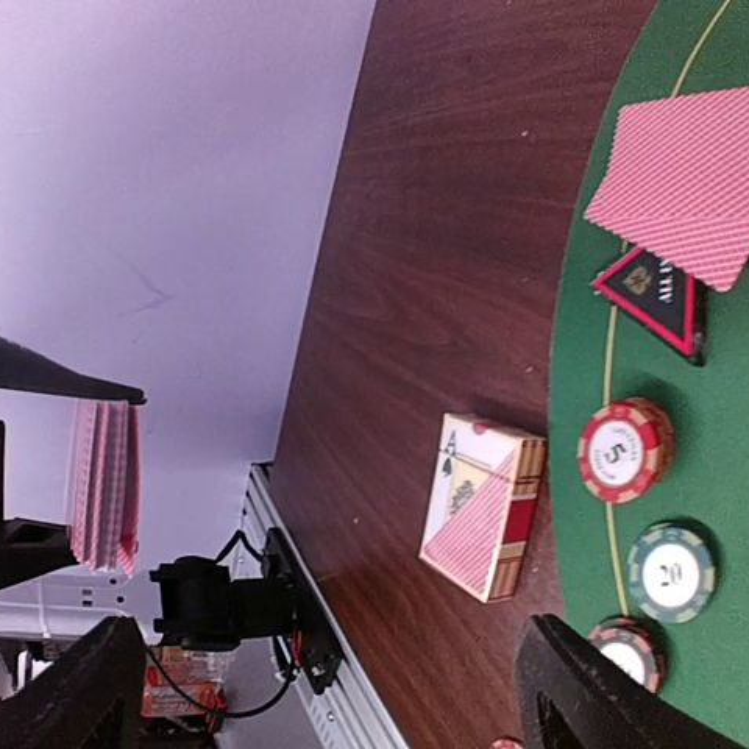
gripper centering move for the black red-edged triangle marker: 13.4 centimeters to the right, then 4.2 centimeters up
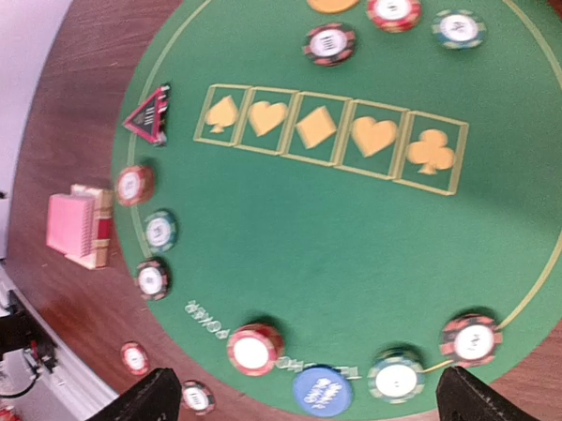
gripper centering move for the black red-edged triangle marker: 16.4 centimeters to the left, then 6.6 centimeters up
